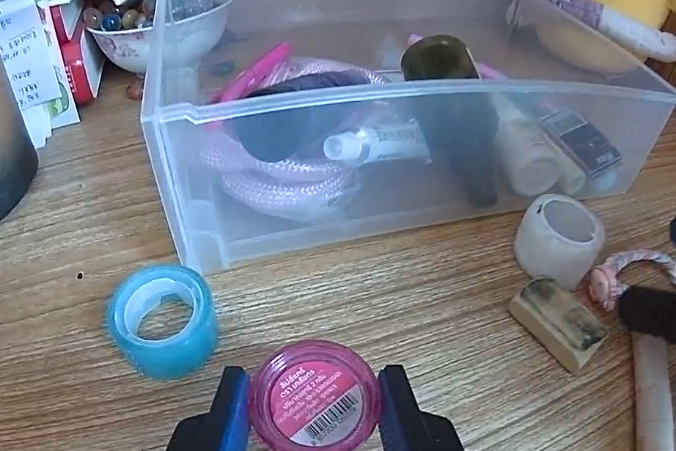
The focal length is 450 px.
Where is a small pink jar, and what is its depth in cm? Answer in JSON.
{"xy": [314, 408], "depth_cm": 11.3}
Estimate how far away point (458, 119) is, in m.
0.151
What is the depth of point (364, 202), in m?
0.175
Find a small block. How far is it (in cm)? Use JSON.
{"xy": [558, 317], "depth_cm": 15.6}
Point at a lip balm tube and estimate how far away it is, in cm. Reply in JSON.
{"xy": [649, 416], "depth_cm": 12.8}
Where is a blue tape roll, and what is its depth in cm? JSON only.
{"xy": [162, 320], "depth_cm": 16.5}
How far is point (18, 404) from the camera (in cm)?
13.8
